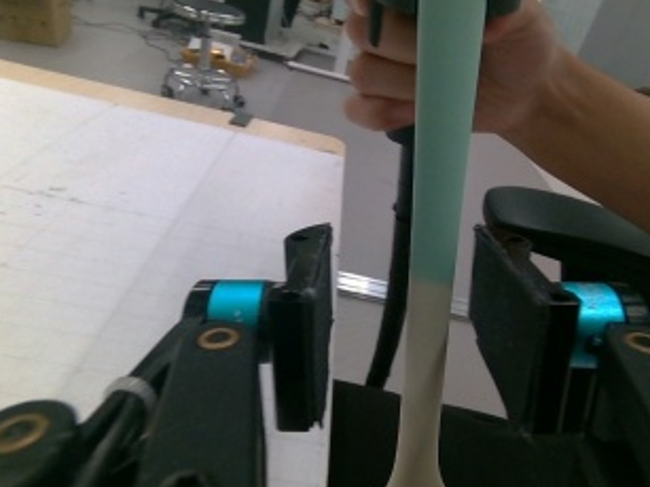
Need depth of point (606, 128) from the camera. 243 millimeters
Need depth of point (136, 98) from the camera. 540 millimeters
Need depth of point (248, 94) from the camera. 2542 millimeters
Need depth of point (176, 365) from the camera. 64 millimeters
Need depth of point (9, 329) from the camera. 237 millimeters
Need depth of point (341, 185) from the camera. 447 millimeters
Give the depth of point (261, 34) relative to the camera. 3171 millimeters
